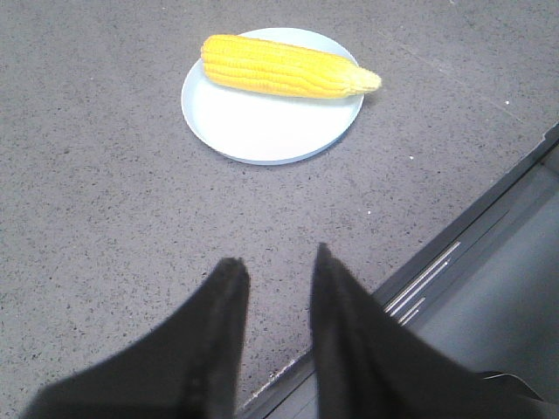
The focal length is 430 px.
Which object lies further away from the lens, point (443, 386) or point (113, 263)? Reply in plain English.
Point (113, 263) lies farther out.
How much more distant than point (392, 404) is point (446, 140)? Reply in plain English.
33.7 cm behind.
Taking 52 cm as the threshold, is point (473, 208) beyond it from the camera?
nope
Tell me the distance from the viewpoint to point (118, 230). Reply in plain English.
It's roughly 37.2 cm from the lens.
Point (360, 168) is how far from the camera? Reply in plain English.
The depth is 39.0 cm.
In the actual world, point (113, 263) is how far from point (446, 140)? Reply in plain English.
Roughly 31.4 cm in a straight line.
Could you work out the distance between point (443, 386) and point (392, 404)? Reply in plain English.
It comes to 0.9 cm.
